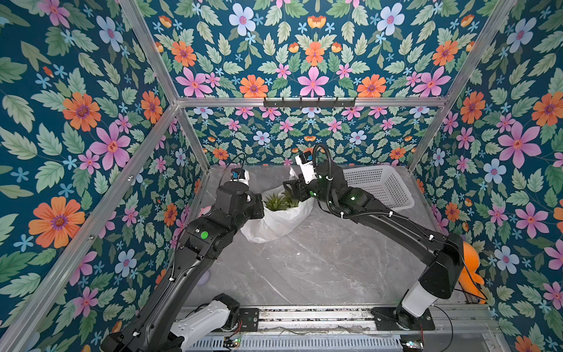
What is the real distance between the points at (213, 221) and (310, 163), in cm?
30.8
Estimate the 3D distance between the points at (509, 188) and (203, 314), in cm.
100.3
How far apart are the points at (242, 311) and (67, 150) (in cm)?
69.2
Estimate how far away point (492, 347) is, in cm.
70.1
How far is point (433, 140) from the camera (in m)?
1.075
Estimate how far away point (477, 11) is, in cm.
71.9
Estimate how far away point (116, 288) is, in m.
0.672
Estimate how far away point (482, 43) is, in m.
0.763
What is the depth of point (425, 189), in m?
1.156
